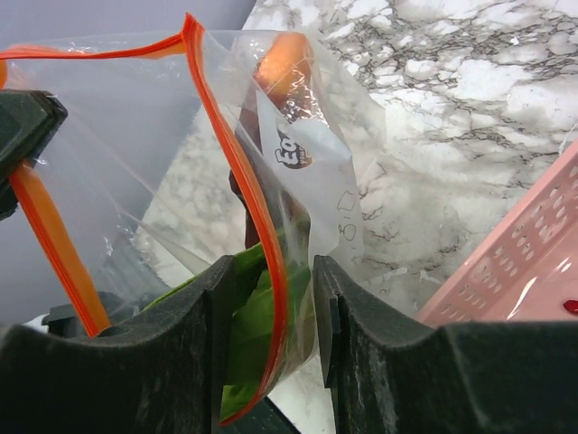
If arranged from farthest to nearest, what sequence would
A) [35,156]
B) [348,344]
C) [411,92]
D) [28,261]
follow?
[28,261]
[411,92]
[35,156]
[348,344]

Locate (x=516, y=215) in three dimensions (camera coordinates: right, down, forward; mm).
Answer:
(121, -2, 190)

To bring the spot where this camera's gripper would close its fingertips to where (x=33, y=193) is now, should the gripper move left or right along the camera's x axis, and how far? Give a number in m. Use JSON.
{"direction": "left", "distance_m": 0.108}

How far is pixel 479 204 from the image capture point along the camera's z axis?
0.934 feet

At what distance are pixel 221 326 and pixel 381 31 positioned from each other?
16.28 inches

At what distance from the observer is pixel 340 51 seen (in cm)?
44.4

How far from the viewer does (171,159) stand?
0.63 meters

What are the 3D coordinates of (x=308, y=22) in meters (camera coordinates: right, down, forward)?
(0.026, -0.282, 0.508)

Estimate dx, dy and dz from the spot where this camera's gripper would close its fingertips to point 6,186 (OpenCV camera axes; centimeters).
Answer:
(-12.2, -3.3, 1.1)

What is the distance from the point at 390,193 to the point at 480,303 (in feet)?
0.44

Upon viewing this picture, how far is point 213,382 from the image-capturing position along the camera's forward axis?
100 millimetres

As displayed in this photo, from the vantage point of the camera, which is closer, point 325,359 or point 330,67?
point 325,359

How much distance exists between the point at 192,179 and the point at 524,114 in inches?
17.37

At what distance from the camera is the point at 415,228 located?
311mm

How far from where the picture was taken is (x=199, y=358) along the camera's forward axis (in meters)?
0.08

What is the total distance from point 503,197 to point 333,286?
23.2 cm

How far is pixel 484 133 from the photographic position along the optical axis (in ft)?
0.98

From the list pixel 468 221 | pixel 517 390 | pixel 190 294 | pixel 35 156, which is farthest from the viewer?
pixel 468 221

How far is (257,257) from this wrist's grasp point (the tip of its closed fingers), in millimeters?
9

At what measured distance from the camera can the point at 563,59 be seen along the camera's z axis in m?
0.28

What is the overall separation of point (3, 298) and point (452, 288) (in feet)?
2.21

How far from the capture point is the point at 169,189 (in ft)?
1.95

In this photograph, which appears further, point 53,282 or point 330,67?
point 53,282

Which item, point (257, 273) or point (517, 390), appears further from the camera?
point (257, 273)

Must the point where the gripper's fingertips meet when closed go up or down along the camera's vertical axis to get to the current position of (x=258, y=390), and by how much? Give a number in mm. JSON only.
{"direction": "down", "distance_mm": 48}

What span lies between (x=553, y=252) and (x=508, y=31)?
0.676ft

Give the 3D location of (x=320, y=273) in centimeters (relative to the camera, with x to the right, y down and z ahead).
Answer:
(1.0, 1.9, 12.1)
